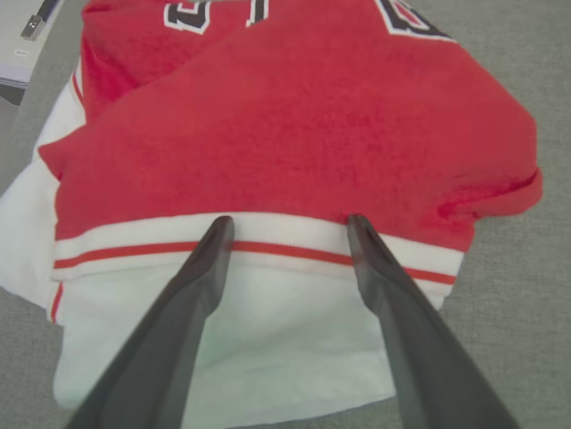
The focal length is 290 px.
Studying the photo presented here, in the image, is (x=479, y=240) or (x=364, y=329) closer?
(x=364, y=329)

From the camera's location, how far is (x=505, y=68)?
152mm

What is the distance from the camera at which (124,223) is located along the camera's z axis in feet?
0.327

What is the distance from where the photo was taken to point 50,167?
107 mm

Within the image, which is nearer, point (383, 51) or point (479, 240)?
point (383, 51)

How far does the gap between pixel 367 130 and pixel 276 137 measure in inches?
1.26

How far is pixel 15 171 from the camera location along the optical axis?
178 millimetres

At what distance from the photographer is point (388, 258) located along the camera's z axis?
0.271 feet

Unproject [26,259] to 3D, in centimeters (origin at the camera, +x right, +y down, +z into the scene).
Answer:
(-12.1, 2.1, 13.0)

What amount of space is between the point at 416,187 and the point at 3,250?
0.181 metres

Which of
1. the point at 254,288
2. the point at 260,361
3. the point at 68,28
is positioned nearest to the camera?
the point at 254,288

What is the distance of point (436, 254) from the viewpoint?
10.8 centimetres

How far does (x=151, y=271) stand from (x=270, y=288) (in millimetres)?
41

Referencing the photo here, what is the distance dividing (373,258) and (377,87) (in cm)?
6.2

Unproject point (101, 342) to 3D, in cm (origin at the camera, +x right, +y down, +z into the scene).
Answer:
(-6.6, 4.6, 10.2)

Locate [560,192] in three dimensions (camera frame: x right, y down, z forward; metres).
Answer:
(0.131, -0.010, 0.136)

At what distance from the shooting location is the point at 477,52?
0.508ft

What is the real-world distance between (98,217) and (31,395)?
119 mm

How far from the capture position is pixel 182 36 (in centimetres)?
12.1

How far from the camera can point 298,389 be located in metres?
0.129

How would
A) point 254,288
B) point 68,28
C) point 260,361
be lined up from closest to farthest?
1. point 254,288
2. point 260,361
3. point 68,28

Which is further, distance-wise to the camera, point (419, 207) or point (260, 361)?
point (260, 361)
